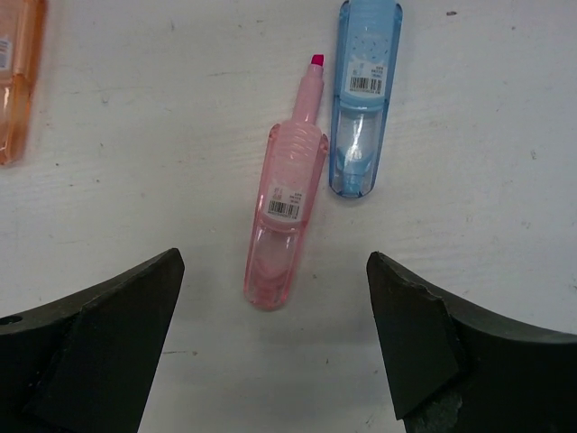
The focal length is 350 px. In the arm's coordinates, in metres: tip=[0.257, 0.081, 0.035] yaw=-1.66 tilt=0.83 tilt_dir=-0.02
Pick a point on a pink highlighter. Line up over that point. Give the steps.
Pink highlighter: pixel (297, 146)
Going straight down, the gripper lands at: (277, 256)
Gap right in the picture ≈ 0.009 m
Gap up in the picture ≈ 0.049 m
Picture right, in the arm's axes = (cos(yaw), sin(yaw)) = (cos(-1.66), sin(-1.66)) = (-0.089, -0.996)
Picture up, in the arm's axes = (-sin(yaw), cos(yaw)) = (0.996, -0.089)
Move = gap right × picture right + gap up × picture up = 0.009 × (-0.089, -0.996) + 0.049 × (0.996, -0.089) = (0.048, -0.013) m
Target = tip + move = (0.257, 0.081) + (0.048, -0.013) = (0.305, 0.068) m
Distance to move = √(0.048² + (-0.013)²) = 0.050 m
Already lined up (within 0.02 m)? 0.050 ≥ 0.02, so no
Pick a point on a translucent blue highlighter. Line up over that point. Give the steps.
Translucent blue highlighter: pixel (370, 23)
Going straight down, the gripper lands at: (277, 256)
Gap right in the picture ≈ 0.039 m
Gap up in the picture ≈ 0.101 m
Picture right, in the arm's axes = (cos(yaw), sin(yaw)) = (cos(-1.66), sin(-1.66)) = (-0.089, -0.996)
Picture up, in the arm's axes = (-sin(yaw), cos(yaw)) = (0.996, -0.089)
Move = gap right × picture right + gap up × picture up = 0.039 × (-0.089, -0.996) + 0.101 × (0.996, -0.089) = (0.097, -0.048) m
Target = tip + move = (0.257, 0.081) + (0.097, -0.048) = (0.354, 0.033) m
Distance to move = √(0.097² + (-0.048)²) = 0.108 m
Already lined up (within 0.02 m)? 0.108 ≥ 0.02, so no
